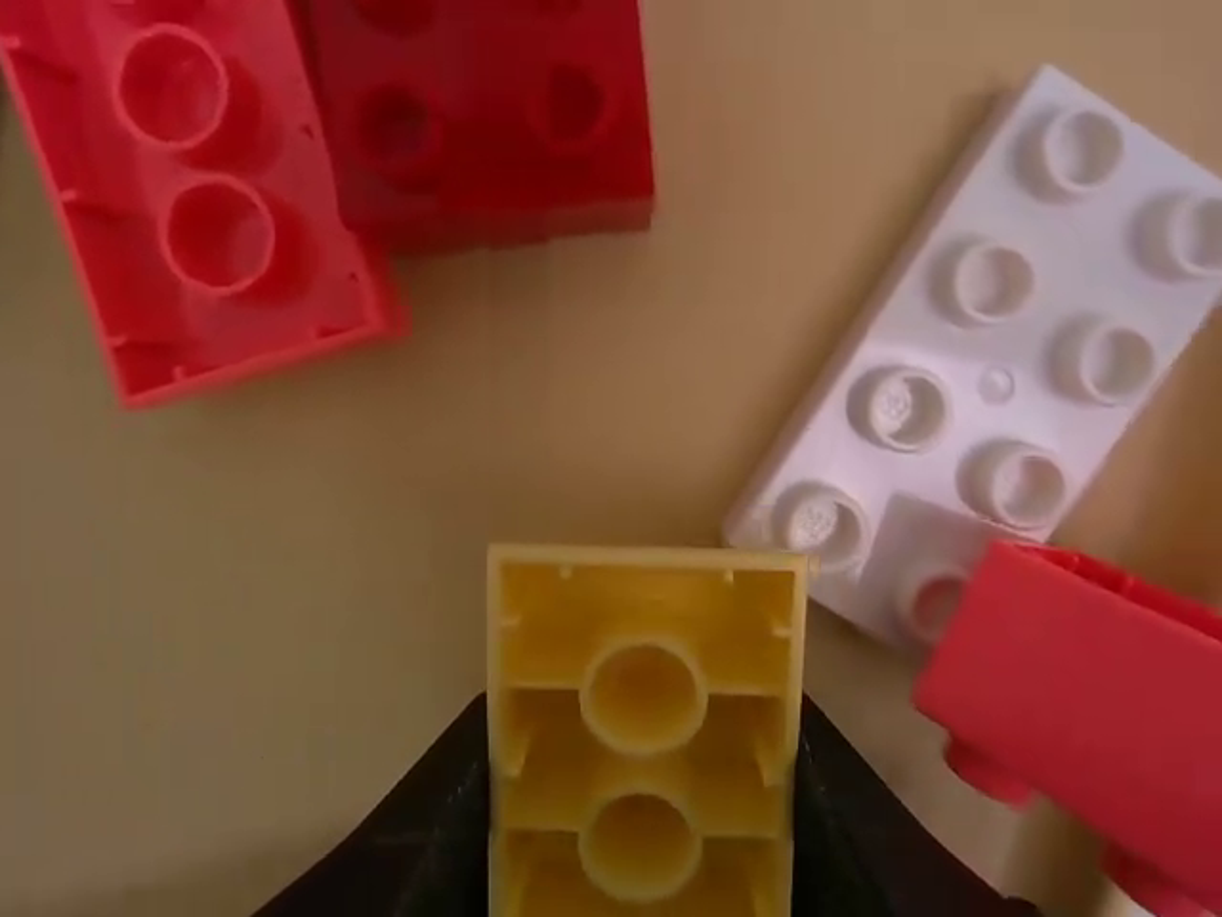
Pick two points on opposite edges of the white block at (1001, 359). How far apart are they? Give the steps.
Actual size ≈ 6.5 cm
Opposite edges: (832, 609), (1153, 137)
Size in pixels = √((1153 - 832)² + (609 - 137)²) = 571 px
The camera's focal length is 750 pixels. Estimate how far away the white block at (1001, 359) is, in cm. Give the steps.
Depth = focal length · actual size / size in pixels = 750 · 6.5 / 571 = 8.5 cm
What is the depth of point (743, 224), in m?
0.09
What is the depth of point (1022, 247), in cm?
8.4
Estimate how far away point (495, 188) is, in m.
0.07
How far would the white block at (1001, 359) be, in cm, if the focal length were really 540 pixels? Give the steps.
Depth = focal length · actual size / size in pixels = 540 · 6.5 / 571 = 6.1 cm
